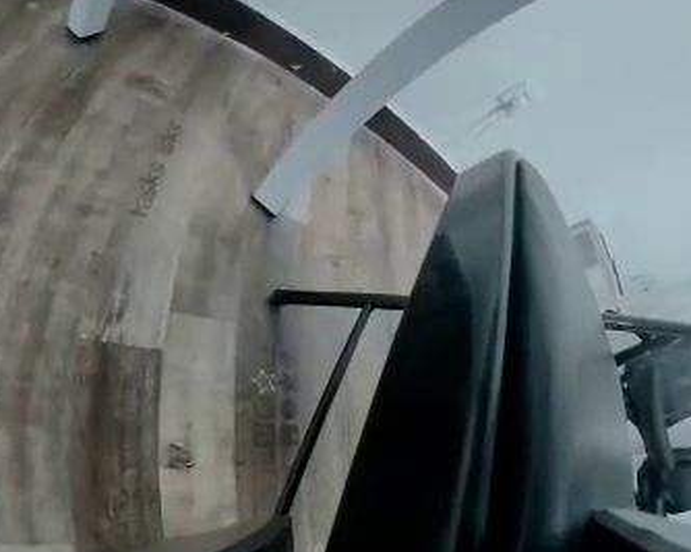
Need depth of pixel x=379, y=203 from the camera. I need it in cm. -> 80.9 centimetres.
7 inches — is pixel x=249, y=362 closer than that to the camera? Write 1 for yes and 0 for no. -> 0
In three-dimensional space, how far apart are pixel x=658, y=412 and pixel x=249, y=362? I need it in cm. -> 144.9 centimetres.
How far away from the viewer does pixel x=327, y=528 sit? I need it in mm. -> 374 millimetres.
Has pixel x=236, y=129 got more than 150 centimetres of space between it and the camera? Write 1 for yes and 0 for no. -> 0
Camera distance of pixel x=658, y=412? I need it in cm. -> 75.1 centimetres.
